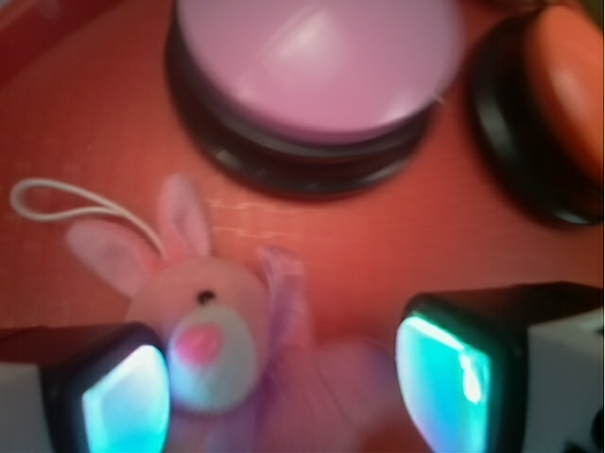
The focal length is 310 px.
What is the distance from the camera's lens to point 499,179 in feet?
0.370

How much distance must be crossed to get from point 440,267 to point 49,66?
0.501ft

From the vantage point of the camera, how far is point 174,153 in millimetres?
101

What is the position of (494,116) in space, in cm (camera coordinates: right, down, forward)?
(7.1, -3.9, 10.2)

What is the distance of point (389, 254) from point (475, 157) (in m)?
0.051

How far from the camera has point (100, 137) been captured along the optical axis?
99 millimetres

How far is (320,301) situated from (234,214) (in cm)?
3.9

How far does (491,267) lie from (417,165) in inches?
1.79

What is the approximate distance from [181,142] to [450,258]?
0.100 m

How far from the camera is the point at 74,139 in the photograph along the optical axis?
9.8 centimetres

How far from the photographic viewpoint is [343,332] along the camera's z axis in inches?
3.94

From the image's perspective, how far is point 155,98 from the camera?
0.102m

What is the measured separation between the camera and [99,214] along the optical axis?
0.317ft

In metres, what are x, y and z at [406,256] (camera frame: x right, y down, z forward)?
(0.041, 0.009, 0.106)

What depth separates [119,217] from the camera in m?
0.097

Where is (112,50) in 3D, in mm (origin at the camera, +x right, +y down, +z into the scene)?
(-61, -63, 102)

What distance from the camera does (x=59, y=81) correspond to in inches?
3.90

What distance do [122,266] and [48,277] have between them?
0.024 m
